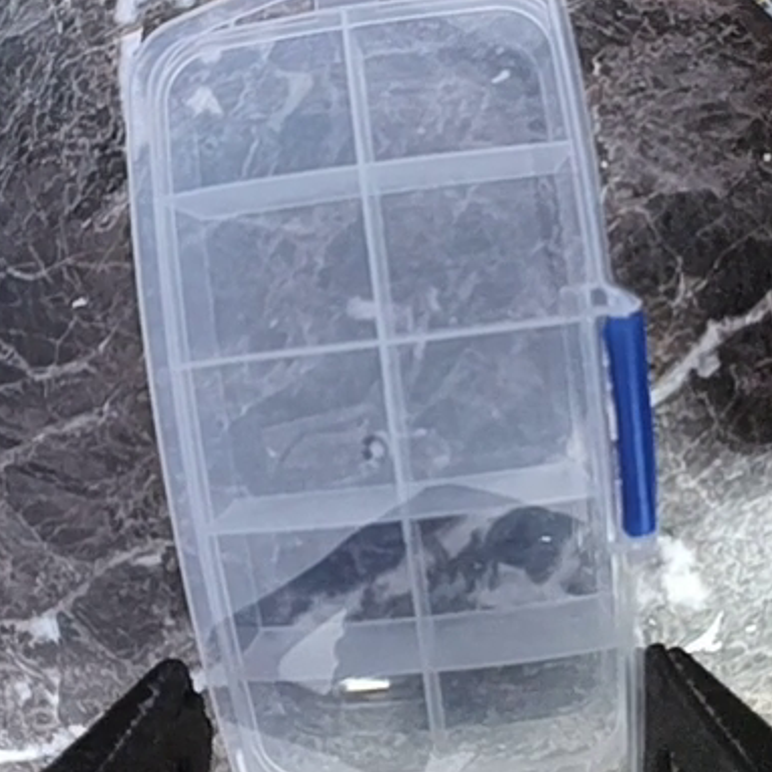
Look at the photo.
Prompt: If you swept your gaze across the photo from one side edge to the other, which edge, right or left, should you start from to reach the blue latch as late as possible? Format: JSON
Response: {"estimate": "left"}

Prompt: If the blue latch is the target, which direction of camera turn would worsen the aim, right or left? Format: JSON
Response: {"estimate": "left"}

